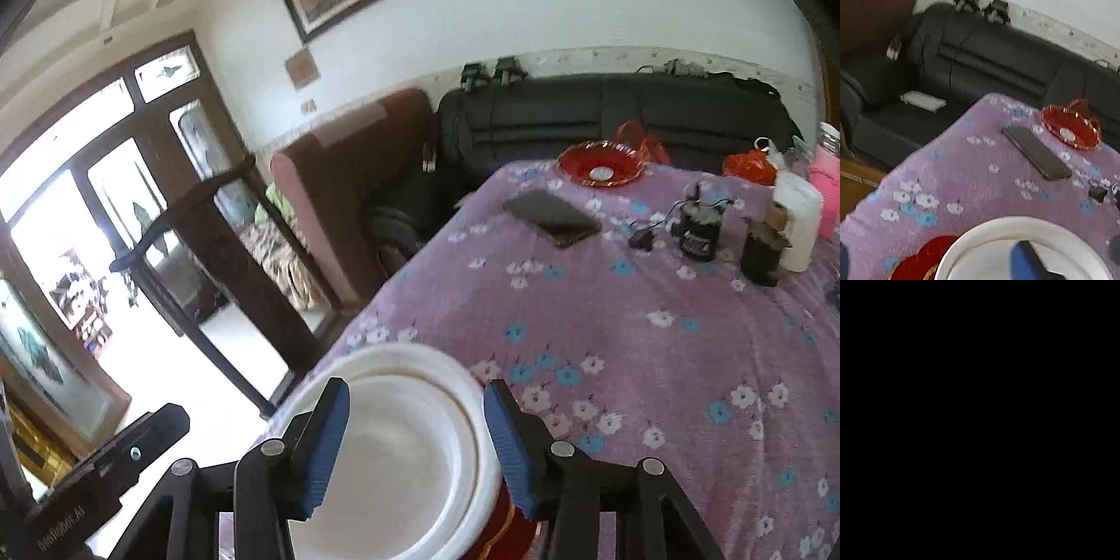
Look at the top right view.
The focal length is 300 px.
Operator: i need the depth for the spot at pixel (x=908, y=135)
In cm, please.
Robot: 116.7 centimetres
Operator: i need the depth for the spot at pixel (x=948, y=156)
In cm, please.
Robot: 45.7 centimetres
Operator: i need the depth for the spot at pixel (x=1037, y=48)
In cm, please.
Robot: 156.7 centimetres
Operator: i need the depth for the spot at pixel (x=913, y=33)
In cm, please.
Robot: 159.1 centimetres
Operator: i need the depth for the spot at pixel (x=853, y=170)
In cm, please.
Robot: 76.3 centimetres
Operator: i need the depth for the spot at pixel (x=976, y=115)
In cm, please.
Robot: 62.5 centimetres
